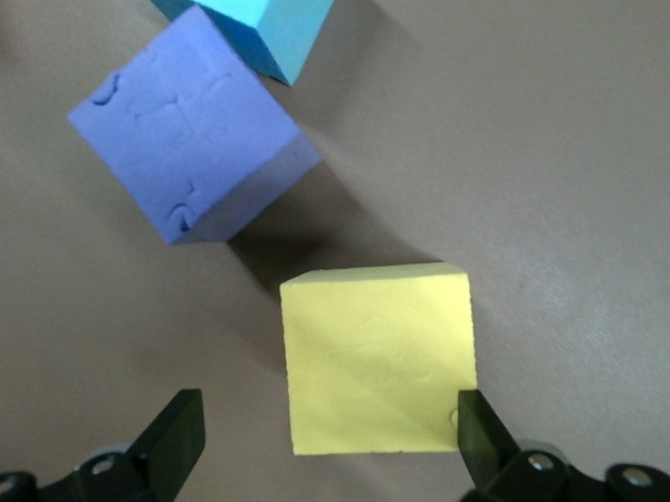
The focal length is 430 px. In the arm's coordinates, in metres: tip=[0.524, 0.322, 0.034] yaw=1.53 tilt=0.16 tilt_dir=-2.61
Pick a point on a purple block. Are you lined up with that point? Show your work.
Purple block: at (183, 150)
Where the gripper would land: (331, 393)
Error right in the picture ≈ -0.047 m
Error up in the picture ≈ 0.090 m
Picture right, in the arm's axes = (cos(yaw), sin(yaw)) = (cos(1.53), sin(1.53)) = (0.041, 0.999)
Picture up, in the arm's axes = (-sin(yaw), cos(yaw)) = (-0.999, 0.041)
Move = error right × picture right + error up × picture up = -0.047 × (0.041, 0.999) + 0.090 × (-0.999, 0.041) = (-0.092, -0.043) m
Target = tip + move = (0.524, 0.322) + (-0.092, -0.043) = (0.432, 0.279) m
Length of the move = √((-0.092)² + (-0.043)²) = 0.102 m
Lined up (within 0.02 m)? 0.102 ≥ 0.02, so no
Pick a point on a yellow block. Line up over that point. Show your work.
Yellow block: at (377, 357)
Where the gripper would land: (331, 393)
Error right in the picture ≈ 0.018 m
Error up in the picture ≈ 0.019 m
Picture right, in the arm's axes = (cos(yaw), sin(yaw)) = (cos(1.53), sin(1.53)) = (0.041, 0.999)
Picture up, in the arm's axes = (-sin(yaw), cos(yaw)) = (-0.999, 0.041)
Move = error right × picture right + error up × picture up = 0.018 × (0.041, 0.999) + 0.019 × (-0.999, 0.041) = (-0.018, 0.019) m
Target = tip + move = (0.524, 0.322) + (-0.018, 0.019) = (0.506, 0.341) m
Length of the move = √((-0.018)² + 0.019²) = 0.026 m
Lined up before the move (within 0.02 m)? 0.026 ≥ 0.02, so no
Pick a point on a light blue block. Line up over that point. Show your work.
Light blue block: at (239, 7)
Where the gripper would land: (331, 393)
Error right in the picture ≈ -0.027 m
Error up in the picture ≈ 0.139 m
Picture right, in the arm's axes = (cos(yaw), sin(yaw)) = (cos(1.53), sin(1.53)) = (0.041, 0.999)
Picture up, in the arm's axes = (-sin(yaw), cos(yaw)) = (-0.999, 0.041)
Move = error right × picture right + error up × picture up = -0.027 × (0.041, 0.999) + 0.139 × (-0.999, 0.041) = (-0.140, -0.021) m
Target = tip + move = (0.524, 0.322) + (-0.140, -0.021) = (0.384, 0.301) m
Length of the move = √((-0.140)² + (-0.021)²) = 0.142 m
Lined up before the move (within 0.02 m)? 0.142 ≥ 0.02, so no
